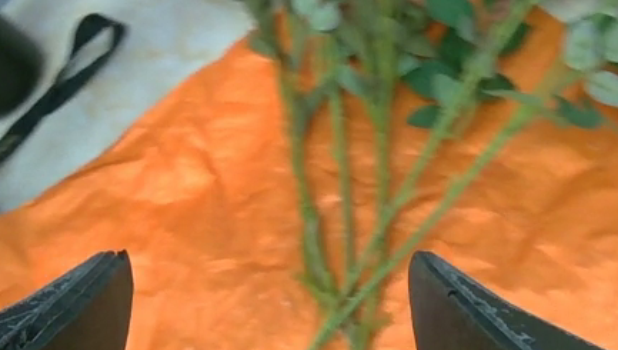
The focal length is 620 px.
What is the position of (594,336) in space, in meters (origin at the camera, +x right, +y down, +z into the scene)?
(0.150, 0.085, 0.330)

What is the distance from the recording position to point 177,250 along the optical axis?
443 millimetres

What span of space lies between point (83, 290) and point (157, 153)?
1.282ft

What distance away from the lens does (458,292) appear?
114 millimetres

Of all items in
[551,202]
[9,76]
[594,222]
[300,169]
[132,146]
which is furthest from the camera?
[9,76]

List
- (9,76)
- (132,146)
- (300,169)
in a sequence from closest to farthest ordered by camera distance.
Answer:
(300,169), (132,146), (9,76)

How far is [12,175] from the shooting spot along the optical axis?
53.9cm

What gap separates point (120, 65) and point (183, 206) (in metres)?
0.172

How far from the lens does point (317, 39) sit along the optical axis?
0.459 metres

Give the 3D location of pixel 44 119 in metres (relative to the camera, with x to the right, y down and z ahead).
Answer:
(-0.243, -0.051, 0.557)

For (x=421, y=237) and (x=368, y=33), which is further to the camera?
(x=368, y=33)

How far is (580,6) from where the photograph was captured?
0.429 m

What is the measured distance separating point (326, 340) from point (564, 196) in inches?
6.61

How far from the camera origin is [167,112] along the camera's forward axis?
1.658 ft

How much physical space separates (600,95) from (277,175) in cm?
21.4

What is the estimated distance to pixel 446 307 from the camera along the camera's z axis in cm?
11.8

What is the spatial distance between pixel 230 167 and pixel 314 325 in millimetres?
141

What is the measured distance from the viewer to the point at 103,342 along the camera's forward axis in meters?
0.123

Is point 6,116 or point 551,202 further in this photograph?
point 6,116

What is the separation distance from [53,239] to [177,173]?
113 millimetres

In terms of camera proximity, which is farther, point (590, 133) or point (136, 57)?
point (136, 57)

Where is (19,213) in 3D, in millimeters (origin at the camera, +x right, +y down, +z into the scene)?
(-237, 32, 494)

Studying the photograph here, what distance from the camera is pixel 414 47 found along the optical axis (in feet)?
1.440
